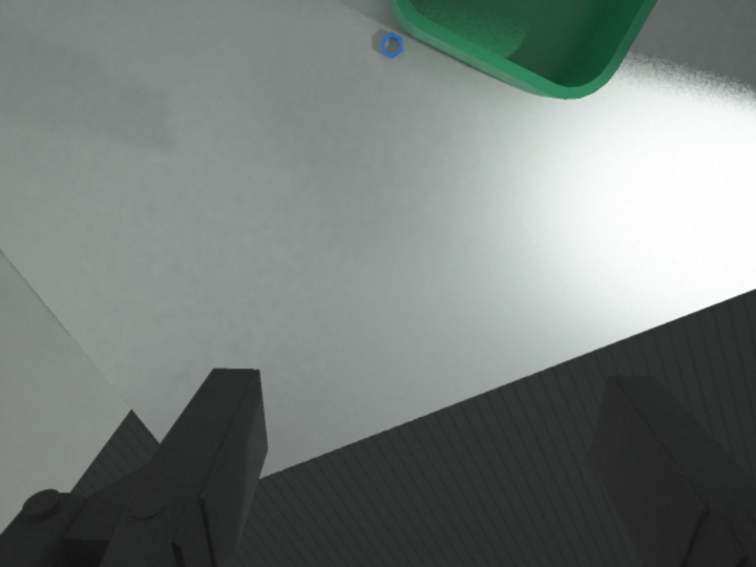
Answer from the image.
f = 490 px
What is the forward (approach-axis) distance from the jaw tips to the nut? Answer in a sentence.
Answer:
The along-axis distance from the fingertips to the nut works out to 0.158 m.
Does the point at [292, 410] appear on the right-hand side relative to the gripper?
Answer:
no
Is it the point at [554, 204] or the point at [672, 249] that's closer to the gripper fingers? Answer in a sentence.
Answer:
Of the point at [554, 204] and the point at [672, 249], the one the claw is nearest to is the point at [554, 204].
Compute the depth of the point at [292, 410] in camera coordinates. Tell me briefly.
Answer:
The point at [292, 410] sits 0.306 m from the camera.
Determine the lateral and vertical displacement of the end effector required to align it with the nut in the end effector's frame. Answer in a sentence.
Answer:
For a straight-on approach to the nut, shift the end effector 0.005 m to the left and 0.080 m up.
